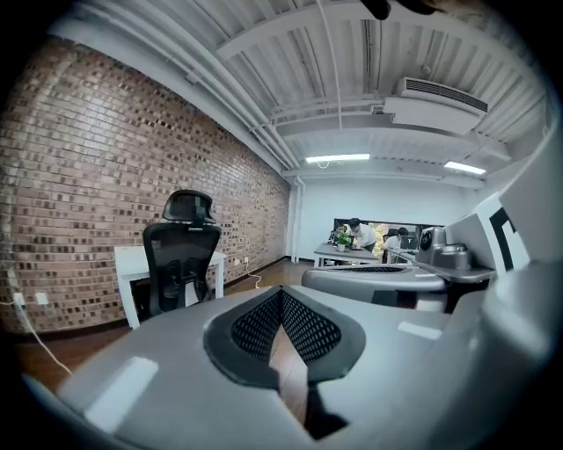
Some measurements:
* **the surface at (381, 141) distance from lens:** 6.8 feet.
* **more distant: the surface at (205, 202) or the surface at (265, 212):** The surface at (265, 212).
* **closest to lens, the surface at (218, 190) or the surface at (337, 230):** The surface at (218, 190).
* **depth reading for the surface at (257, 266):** 8.5 feet.
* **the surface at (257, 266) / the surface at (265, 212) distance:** 3.8 feet.
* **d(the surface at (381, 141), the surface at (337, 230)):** 7.1 feet.
